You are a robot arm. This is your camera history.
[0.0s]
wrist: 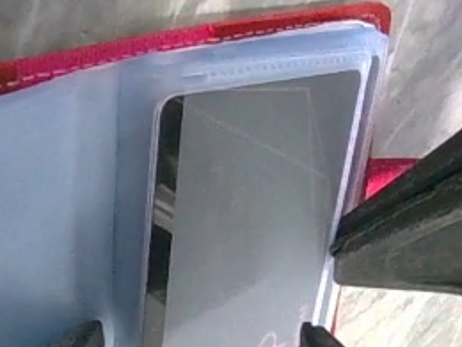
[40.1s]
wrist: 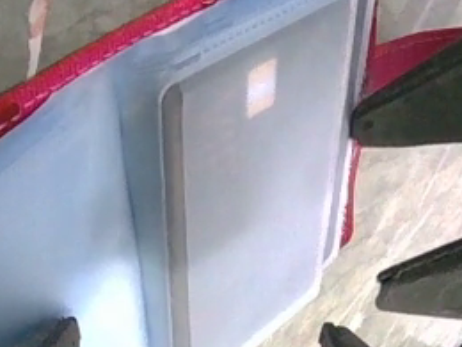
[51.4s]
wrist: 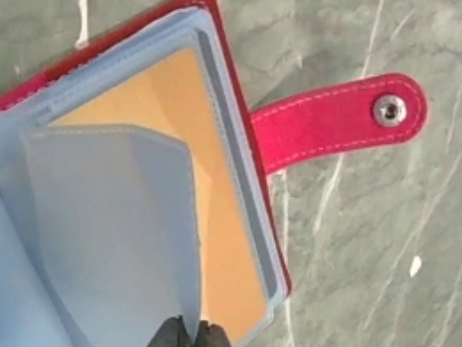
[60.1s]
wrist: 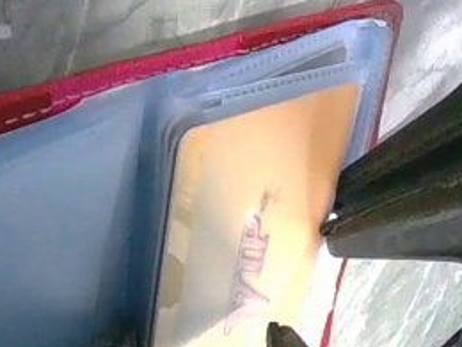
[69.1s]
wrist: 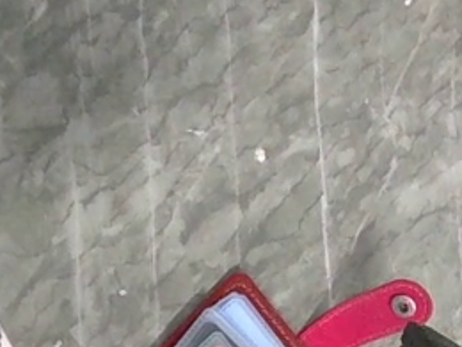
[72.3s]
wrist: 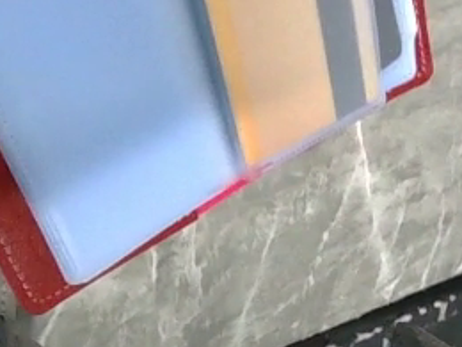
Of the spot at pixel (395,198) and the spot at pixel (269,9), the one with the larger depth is the spot at pixel (395,198).
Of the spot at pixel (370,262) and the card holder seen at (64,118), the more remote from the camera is the spot at pixel (370,262).
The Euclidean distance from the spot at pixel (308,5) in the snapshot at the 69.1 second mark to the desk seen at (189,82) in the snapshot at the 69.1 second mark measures 6 centimeters.
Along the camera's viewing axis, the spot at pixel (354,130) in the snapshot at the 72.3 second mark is 27 centimeters out.
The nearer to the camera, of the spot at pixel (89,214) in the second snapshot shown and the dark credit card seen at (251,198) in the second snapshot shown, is the spot at pixel (89,214) in the second snapshot shown.
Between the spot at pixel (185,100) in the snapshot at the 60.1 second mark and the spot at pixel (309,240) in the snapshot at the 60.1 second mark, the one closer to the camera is the spot at pixel (185,100) in the snapshot at the 60.1 second mark.
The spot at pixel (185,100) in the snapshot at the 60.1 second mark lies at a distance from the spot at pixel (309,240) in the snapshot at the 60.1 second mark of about 6 centimeters.
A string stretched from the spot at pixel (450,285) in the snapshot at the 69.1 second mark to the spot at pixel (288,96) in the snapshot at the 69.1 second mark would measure 12 centimeters.
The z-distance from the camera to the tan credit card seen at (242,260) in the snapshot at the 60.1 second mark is 15 centimeters.
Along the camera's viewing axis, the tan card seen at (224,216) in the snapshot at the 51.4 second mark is 22 centimeters out.
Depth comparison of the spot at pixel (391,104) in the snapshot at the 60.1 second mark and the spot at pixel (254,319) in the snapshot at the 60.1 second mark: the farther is the spot at pixel (391,104) in the snapshot at the 60.1 second mark.
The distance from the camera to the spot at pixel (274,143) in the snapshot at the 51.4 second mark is 24 centimeters.
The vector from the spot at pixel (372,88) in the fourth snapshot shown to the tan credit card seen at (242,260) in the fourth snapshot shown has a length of 5 centimeters.
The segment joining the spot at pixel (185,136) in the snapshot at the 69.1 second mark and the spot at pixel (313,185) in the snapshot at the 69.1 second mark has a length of 6 centimeters.
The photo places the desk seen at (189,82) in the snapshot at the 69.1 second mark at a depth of 28 centimeters.
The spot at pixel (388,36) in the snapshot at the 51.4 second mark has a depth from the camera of 28 centimeters.
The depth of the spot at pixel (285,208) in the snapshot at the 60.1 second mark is 16 centimeters.
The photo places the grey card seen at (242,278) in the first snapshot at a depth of 16 centimeters.
